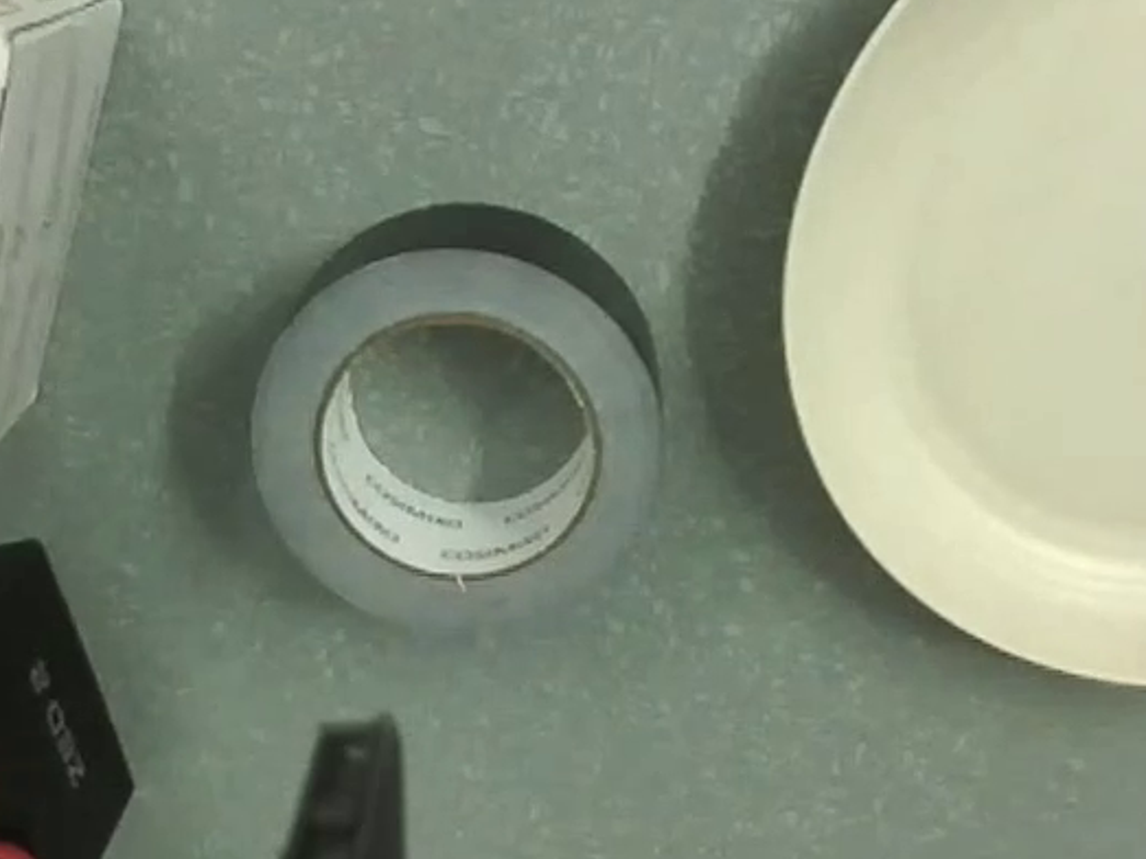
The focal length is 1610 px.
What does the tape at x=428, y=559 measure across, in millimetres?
114 mm

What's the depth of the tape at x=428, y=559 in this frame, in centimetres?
48.4 cm

